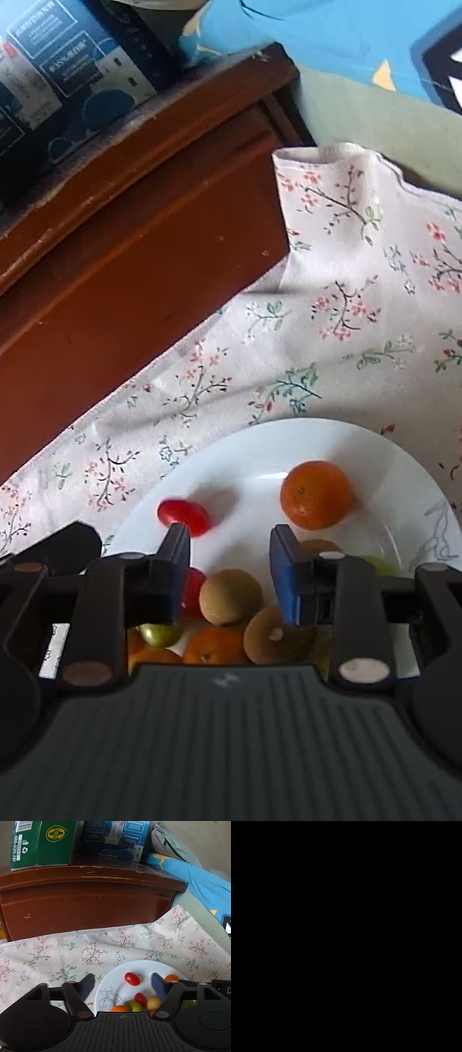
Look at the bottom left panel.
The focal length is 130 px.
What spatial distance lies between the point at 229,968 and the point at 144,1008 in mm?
221

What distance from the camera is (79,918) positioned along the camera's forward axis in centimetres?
28.7

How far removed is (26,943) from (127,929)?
0.26 metres

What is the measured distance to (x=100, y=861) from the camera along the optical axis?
0.906ft

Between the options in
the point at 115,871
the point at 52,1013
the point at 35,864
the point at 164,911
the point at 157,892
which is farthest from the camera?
the point at 164,911

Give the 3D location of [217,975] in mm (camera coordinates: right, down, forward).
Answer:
(248, 92, 244)

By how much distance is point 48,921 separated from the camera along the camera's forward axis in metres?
0.26

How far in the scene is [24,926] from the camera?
23.9 centimetres

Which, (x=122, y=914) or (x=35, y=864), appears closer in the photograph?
(x=35, y=864)

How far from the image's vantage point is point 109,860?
31.3 cm

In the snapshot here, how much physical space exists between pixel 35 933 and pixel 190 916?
1.284ft

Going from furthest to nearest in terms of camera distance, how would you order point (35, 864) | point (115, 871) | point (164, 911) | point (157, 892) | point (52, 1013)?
point (164, 911), point (157, 892), point (115, 871), point (35, 864), point (52, 1013)

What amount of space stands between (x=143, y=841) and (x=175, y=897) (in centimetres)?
23.0

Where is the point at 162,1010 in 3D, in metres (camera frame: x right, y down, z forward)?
(0.025, 0.040, 0.060)

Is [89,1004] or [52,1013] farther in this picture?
[89,1004]

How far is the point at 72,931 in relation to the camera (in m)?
0.30

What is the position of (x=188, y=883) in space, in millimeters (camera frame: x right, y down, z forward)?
(205, -156, 318)

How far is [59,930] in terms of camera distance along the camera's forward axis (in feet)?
0.94

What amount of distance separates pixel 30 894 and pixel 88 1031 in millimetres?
246

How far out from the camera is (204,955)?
0.913 feet

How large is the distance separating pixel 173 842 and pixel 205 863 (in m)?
0.68

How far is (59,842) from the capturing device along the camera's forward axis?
0.521 feet

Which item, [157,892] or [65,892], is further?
[157,892]
